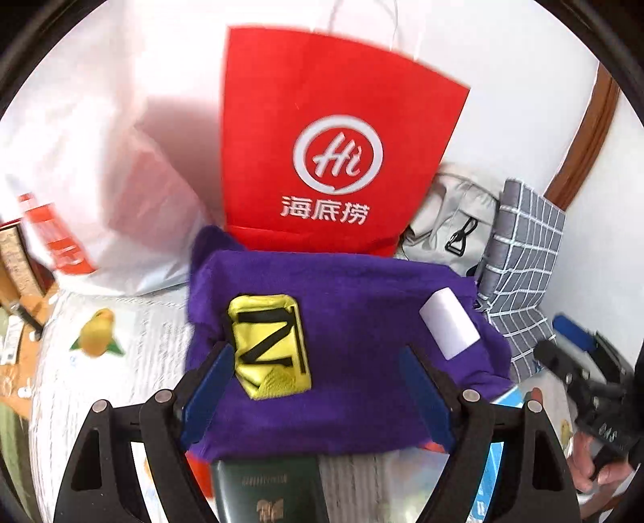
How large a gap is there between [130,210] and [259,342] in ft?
0.557

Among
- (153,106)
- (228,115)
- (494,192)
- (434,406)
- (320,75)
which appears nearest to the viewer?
(434,406)

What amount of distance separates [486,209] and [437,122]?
0.545ft

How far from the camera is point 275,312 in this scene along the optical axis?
0.816 feet

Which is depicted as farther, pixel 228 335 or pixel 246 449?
pixel 228 335

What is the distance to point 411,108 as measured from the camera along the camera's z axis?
17.5 centimetres

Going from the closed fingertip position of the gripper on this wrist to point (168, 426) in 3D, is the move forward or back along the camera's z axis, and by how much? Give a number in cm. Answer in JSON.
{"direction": "back", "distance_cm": 7.4}

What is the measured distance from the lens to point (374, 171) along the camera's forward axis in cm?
22.8

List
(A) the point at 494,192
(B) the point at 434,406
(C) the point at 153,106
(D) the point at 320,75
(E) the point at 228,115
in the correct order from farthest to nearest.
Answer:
(A) the point at 494,192 > (C) the point at 153,106 > (E) the point at 228,115 > (D) the point at 320,75 > (B) the point at 434,406

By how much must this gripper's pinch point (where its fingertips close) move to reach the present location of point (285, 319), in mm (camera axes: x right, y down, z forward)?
(-33, 6, 121)

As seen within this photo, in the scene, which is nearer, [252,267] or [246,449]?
[246,449]

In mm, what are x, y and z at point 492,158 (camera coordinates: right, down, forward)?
(335, -234, 345)

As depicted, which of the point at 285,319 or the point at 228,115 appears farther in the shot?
the point at 285,319

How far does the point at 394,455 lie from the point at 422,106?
34.5 centimetres

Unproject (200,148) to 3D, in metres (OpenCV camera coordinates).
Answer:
(-0.160, -0.179, 0.275)

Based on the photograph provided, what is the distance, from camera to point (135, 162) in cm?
14.2

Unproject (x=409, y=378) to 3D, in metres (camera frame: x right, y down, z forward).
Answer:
(0.041, 0.044, 0.099)

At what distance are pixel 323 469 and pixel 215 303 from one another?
19.5 cm

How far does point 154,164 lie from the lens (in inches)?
6.60

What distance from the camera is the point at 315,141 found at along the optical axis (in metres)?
0.199

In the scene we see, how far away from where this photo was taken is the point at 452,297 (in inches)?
10.96

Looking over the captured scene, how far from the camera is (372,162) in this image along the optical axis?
220 millimetres

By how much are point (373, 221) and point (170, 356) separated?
0.274m

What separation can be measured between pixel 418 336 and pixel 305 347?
0.147 m

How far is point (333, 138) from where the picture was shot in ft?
0.647

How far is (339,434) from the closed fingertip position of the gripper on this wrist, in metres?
0.122

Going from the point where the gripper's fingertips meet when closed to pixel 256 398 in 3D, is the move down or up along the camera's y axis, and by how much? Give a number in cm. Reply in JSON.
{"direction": "down", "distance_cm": 7.6}
